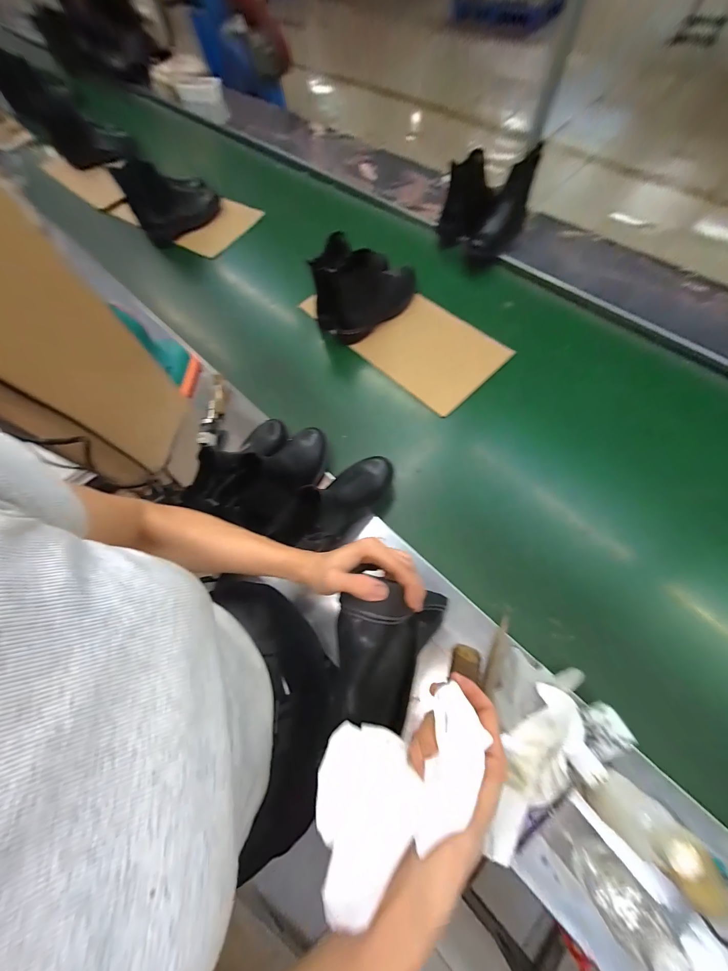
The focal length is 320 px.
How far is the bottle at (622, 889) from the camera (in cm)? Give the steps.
Edges: (556, 830), (693, 970)
True span ≈ 23.2 cm
Span in the image = sqrt((693 - 556)^2 + (970 - 830)^2) = 196 px
Distance from the camera = focal length * true span / span in the image = 320 * 23.2 / 196 = 37.9 cm
